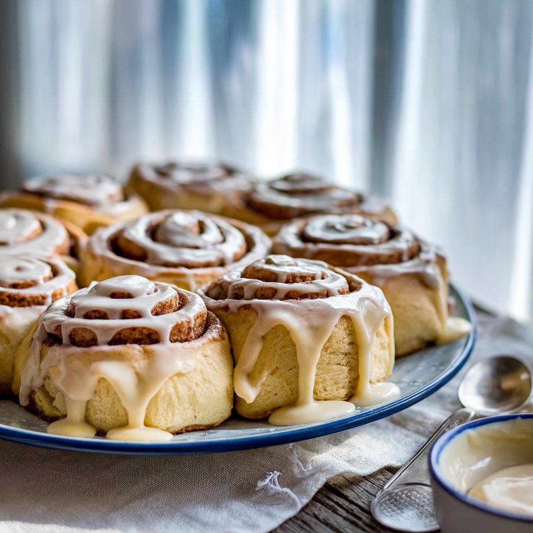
From the look of it, the surface at (52, 191) is 63 cm from the camera.
In this image, the depth of the golden baked dough at (127, 362) is roughly 40 cm.
The photo places the stack of rolls on plate at (207, 301) at a depth of 46 cm.
The camera depth at the surface at (231, 345) is 44 cm.
The camera sees the spoon handle at (422, 454) at a depth of 42 cm.
